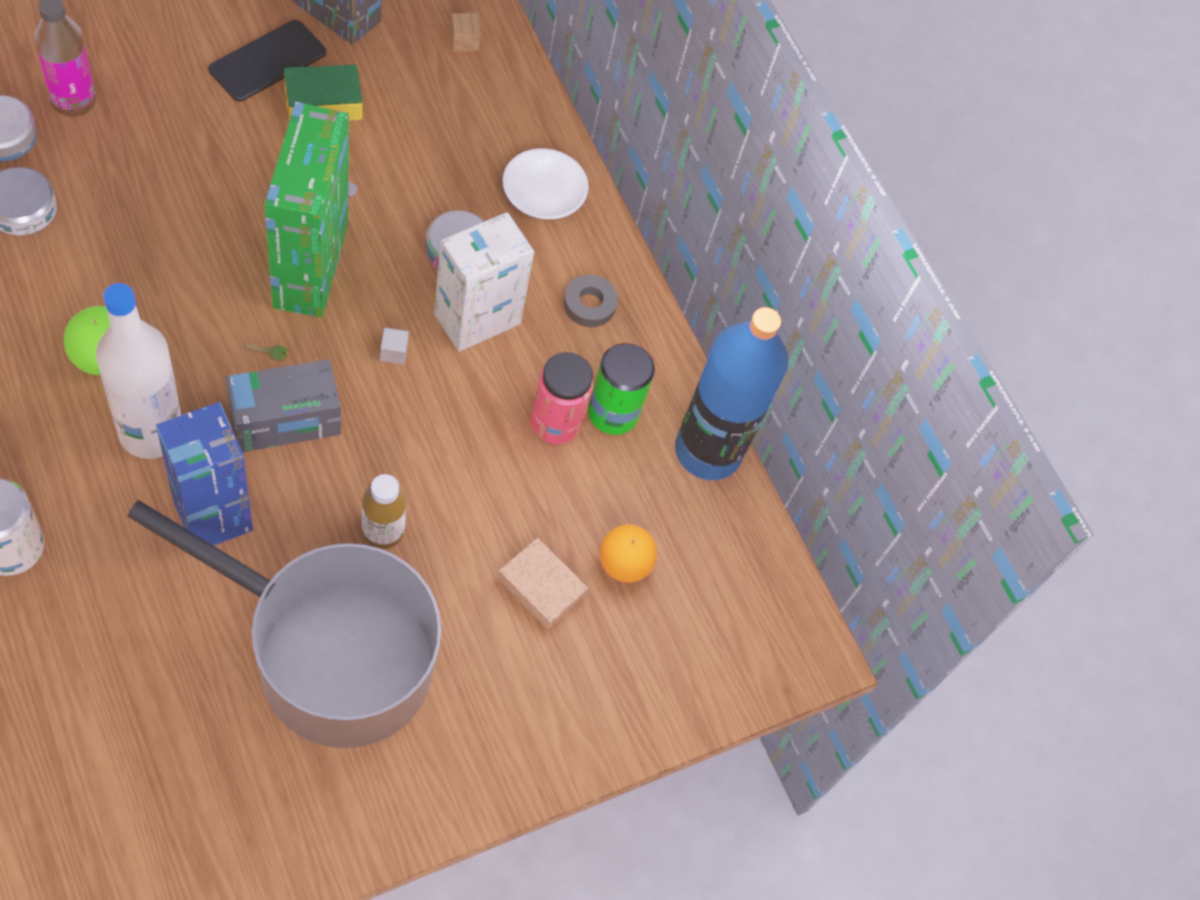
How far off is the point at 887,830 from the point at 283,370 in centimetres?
131.9

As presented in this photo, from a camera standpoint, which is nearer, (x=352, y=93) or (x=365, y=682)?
(x=365, y=682)

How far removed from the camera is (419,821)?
173.1 cm

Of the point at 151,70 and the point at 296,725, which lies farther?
the point at 151,70

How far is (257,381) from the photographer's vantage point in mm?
1863

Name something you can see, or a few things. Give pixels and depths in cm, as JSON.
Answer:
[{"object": "box", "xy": [284, 405], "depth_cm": 185.4}, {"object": "phone", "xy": [266, 60], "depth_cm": 215.8}]

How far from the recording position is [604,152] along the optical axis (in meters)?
2.445

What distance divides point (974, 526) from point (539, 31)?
1.198 metres

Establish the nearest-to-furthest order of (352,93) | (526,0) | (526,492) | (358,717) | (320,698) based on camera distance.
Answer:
(358,717), (320,698), (526,492), (352,93), (526,0)

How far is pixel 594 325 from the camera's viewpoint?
204.5 centimetres

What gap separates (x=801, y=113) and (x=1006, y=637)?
1280 millimetres

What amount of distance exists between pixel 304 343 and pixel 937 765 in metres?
1.329

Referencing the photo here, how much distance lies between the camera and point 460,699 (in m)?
1.800

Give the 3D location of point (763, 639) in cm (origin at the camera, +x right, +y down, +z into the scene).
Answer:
(19.5, 22.6, 188.5)

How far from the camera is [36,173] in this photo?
1.994m

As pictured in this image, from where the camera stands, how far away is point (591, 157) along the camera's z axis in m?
2.172

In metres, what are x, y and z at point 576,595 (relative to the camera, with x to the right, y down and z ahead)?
(-0.027, 0.170, 1.851)

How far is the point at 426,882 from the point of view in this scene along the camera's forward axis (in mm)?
2450
